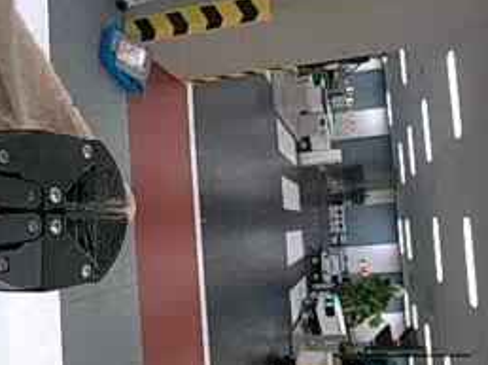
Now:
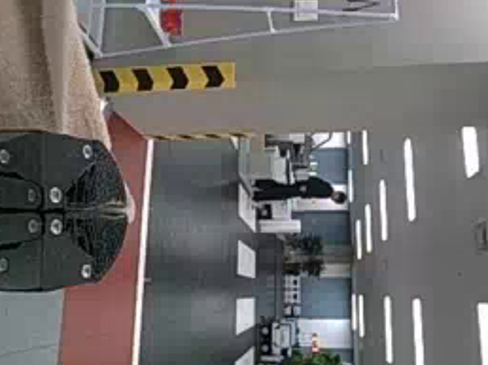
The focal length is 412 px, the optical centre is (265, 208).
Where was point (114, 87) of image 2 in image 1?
[151, 35]
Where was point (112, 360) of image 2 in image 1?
[182, 295]
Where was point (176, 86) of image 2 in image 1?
[211, 25]
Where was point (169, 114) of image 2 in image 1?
[205, 56]
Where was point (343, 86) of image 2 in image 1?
[382, 2]
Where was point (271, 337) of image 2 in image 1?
[321, 266]
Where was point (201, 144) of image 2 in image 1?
[236, 82]
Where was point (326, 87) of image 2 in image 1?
[364, 7]
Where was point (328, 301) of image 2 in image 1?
[373, 228]
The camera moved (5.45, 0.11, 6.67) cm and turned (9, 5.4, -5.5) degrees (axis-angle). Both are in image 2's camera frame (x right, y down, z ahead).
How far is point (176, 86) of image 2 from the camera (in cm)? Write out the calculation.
Match in image 1: (211, 25)
Lens distortion: small
Without the rotation = (211, 25) rotated by (-9, -5.4, 5.5) degrees = (189, 90)
Disparity in x = 189 - 176 = 13 px
Pixels from centre = 189 - 265 = -76 px
Depth = (focal length * move right - pixels from centre * move ahead) / disparity = (412 * 5.45 - (-76) * 6.67) / 13 = (2245.4 - (-506.92)) / 13 = 2752.32 / 13 = 211.7 cm
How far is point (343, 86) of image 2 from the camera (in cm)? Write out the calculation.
Match in image 1: (382, 2)
Lens distortion: small
Without the rotation = (382, 2) rotated by (-9, -5.4, 5.5) degrees = (350, 90)
Disparity in x = 350 - 343 = 7 px, too small to triangulate
Estimated depth ~ 216.3 cm
